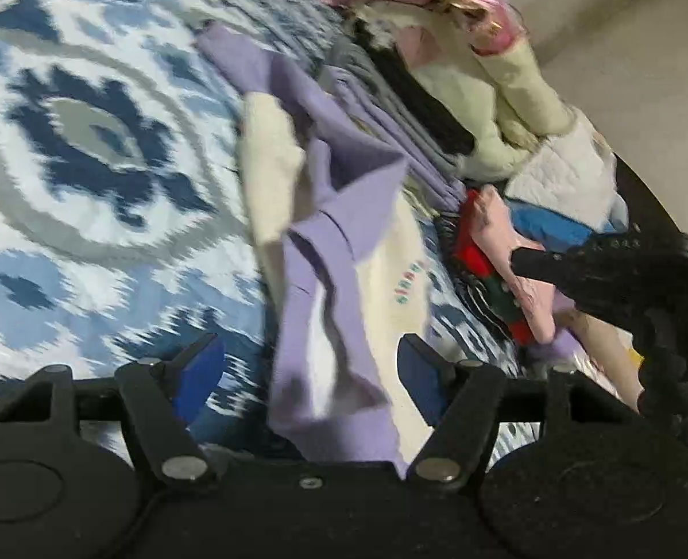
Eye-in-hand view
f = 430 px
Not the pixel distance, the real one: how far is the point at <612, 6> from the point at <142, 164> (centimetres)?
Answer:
248.5 cm.
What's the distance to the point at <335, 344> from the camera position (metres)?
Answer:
0.197 m.
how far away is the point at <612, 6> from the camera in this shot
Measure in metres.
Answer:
1.588 m.
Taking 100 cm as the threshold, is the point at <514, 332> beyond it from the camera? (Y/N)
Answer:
N.
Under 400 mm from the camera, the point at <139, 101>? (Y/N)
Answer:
Y.
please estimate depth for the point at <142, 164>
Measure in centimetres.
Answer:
19.5 cm.
